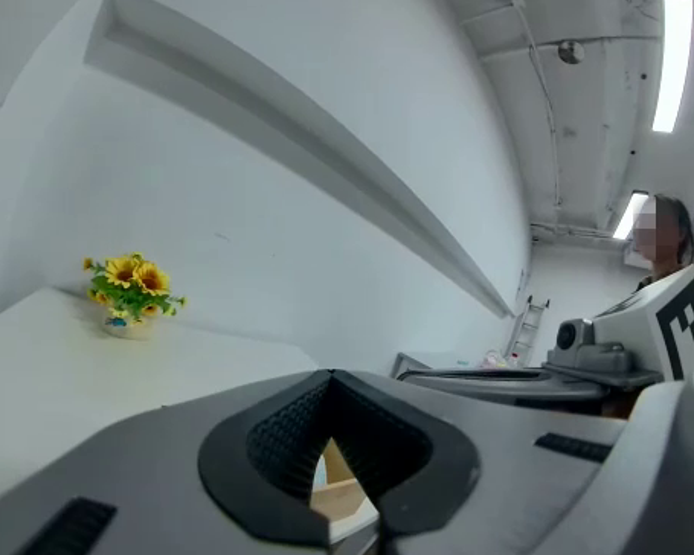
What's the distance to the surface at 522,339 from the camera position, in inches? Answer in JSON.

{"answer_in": 147.5}

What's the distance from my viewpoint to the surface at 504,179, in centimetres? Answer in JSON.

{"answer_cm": 181.6}

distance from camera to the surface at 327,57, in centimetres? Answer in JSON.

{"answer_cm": 48.8}

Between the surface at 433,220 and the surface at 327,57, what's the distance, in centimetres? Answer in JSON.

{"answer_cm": 80.5}

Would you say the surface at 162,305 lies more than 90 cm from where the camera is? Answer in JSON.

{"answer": false}

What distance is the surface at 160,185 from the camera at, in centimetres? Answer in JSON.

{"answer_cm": 43.9}

